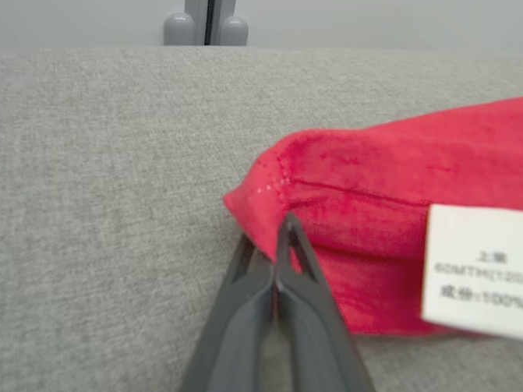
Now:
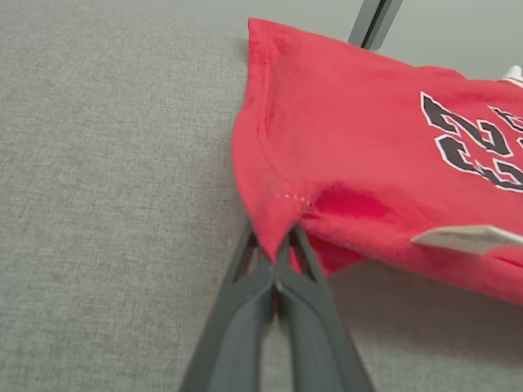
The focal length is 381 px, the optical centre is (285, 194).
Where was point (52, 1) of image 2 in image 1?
out of view
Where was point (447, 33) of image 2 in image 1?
out of view
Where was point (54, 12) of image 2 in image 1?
out of view
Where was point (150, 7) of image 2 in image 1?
out of view
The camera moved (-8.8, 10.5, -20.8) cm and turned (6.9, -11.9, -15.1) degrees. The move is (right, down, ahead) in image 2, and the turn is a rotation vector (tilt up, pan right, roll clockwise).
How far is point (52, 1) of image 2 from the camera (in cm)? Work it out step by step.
In image 1: out of view, so can't triangulate
Depth ≈ 31.6 cm
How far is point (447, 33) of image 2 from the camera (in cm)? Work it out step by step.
In image 1: out of view, so can't triangulate
Depth ≈ 72.1 cm
